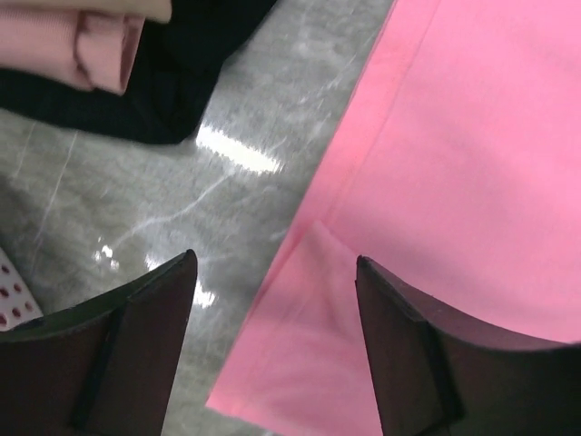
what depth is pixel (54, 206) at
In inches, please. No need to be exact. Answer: 8 in.
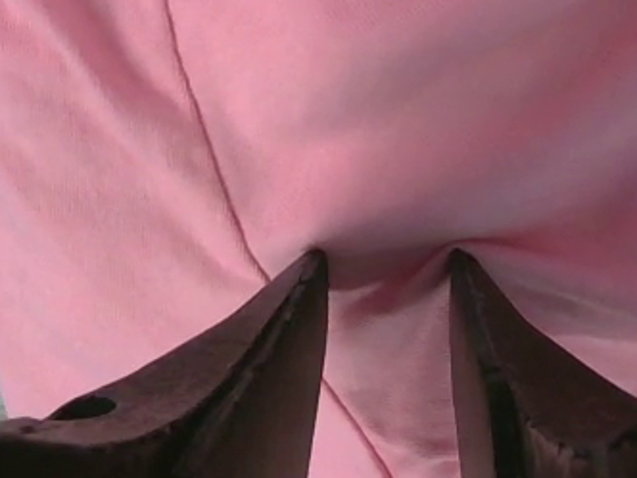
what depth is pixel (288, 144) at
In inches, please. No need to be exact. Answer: 5 in.
